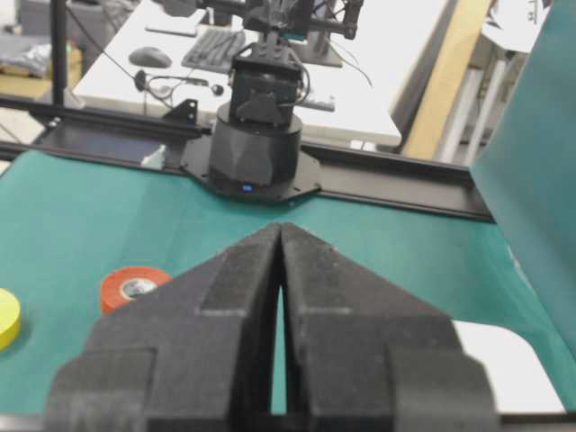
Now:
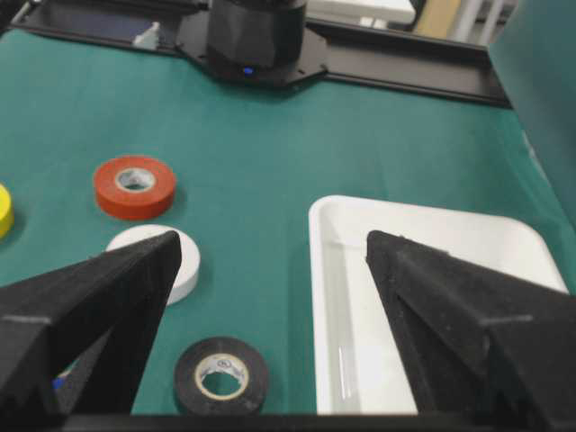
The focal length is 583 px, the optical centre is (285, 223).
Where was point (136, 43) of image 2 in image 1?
[144, 163]
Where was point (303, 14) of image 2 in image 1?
[298, 138]
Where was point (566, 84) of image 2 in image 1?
[543, 200]
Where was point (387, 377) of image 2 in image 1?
out of view
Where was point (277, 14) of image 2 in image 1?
[274, 138]
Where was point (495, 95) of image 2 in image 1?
[480, 211]
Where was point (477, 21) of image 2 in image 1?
[461, 143]
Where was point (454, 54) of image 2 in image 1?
[439, 173]
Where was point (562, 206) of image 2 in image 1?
[548, 315]
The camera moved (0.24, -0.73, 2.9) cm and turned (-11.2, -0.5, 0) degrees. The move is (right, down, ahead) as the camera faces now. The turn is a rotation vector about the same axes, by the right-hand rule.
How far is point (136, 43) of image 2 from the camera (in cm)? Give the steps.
Same point in image 1: (144, 163)
Lens distortion: small
Corrected for the turn = (144, 163) rotated by (11.2, 0.5, 0) degrees = (144, 44)
Disparity in x = 144 − 136 = 8 px, too small to triangulate
Depth by eye ≈ 75.4 cm
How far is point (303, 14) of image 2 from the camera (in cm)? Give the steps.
Same point in image 1: (298, 138)
Lens distortion: small
Corrected for the turn = (298, 138) rotated by (11.2, 0.5, 0) degrees = (304, 17)
Disparity in y = 17 − 14 = 3 px, too small to triangulate
Depth by eye ≈ 74.1 cm
